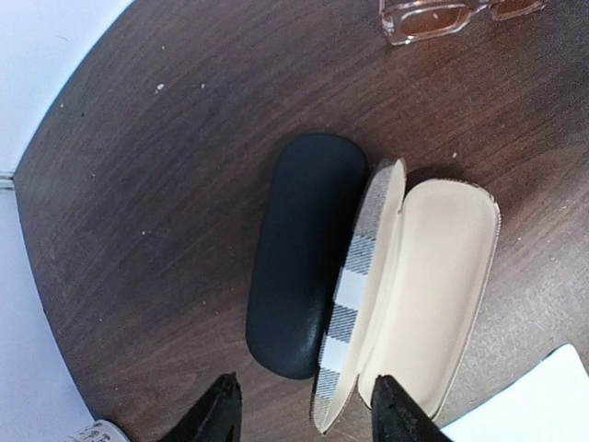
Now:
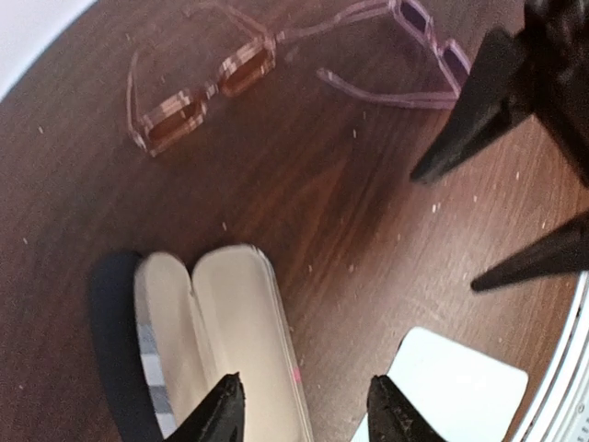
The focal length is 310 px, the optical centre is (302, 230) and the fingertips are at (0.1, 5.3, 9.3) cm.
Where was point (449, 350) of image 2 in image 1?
[579, 380]
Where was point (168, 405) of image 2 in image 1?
[349, 336]
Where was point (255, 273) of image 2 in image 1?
[479, 219]
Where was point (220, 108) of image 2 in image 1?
[480, 27]
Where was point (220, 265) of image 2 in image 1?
[441, 195]
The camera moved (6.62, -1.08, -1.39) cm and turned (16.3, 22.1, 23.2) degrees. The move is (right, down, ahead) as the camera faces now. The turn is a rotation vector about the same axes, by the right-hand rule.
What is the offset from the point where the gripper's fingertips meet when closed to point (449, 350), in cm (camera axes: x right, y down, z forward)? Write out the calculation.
In image 1: (579, 380)
Lens distortion: too large to triangulate
Depth by eye: about 21.3 cm
Right of the camera: about 11.5 cm
Down from the camera: about 9.5 cm
Offset = (right, down, depth) - fingertips = (11.5, 9.5, 21.3) - (0.1, 5.3, 9.3) = (11.4, 4.2, 12.0) cm
Between the fingers? no
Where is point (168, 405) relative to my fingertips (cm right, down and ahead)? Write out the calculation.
In image 1: (349, 336)
Lens distortion: too large to triangulate
Depth by eye: about 13.3 cm
Right of the camera: about -6.9 cm
Down from the camera: about 9.1 cm
Offset = (right, down, depth) - fingertips = (-6.9, 9.1, 13.3) - (0.1, 5.3, 9.3) = (-7.0, 3.8, 4.0) cm
Between the fingers? no
